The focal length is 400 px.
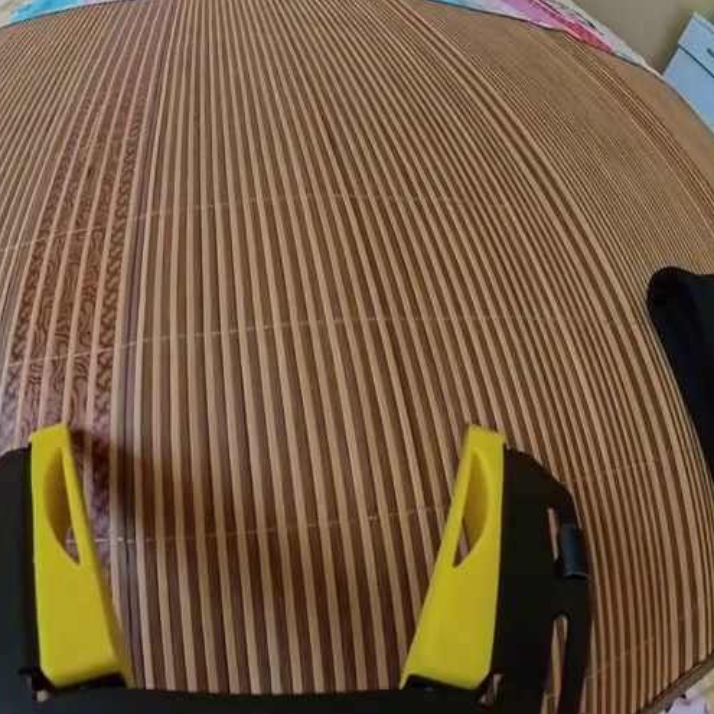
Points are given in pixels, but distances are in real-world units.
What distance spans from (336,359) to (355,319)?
0.023 metres

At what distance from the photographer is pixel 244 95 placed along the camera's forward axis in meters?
0.272

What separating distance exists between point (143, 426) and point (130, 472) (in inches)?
0.77

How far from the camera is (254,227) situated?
0.642ft

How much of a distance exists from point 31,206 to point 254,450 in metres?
0.206

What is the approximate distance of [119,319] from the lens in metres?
0.159

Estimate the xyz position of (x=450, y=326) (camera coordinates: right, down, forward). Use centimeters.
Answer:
(4.5, -1.5, 19.5)

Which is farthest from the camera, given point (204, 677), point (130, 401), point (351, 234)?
point (351, 234)

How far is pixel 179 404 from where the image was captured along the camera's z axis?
14.9 cm

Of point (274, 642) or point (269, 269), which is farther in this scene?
point (269, 269)

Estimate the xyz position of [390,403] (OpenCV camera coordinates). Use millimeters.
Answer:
(14, 19, 170)

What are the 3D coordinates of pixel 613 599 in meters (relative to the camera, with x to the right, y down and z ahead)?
(0.127, 0.103, 0.151)

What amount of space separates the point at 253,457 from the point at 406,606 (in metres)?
0.081

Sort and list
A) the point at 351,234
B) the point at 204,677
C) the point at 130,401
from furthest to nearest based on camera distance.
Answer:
the point at 351,234 → the point at 130,401 → the point at 204,677

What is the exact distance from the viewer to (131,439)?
0.138m

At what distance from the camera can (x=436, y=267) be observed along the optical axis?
0.697 feet

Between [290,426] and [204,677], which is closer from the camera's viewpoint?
[204,677]

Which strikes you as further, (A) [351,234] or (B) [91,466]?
(A) [351,234]

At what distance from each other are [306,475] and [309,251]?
0.359 ft

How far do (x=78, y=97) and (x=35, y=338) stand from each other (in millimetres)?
251

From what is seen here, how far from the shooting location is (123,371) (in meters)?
0.149

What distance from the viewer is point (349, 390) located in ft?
0.553

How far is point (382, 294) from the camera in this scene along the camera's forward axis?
196 millimetres
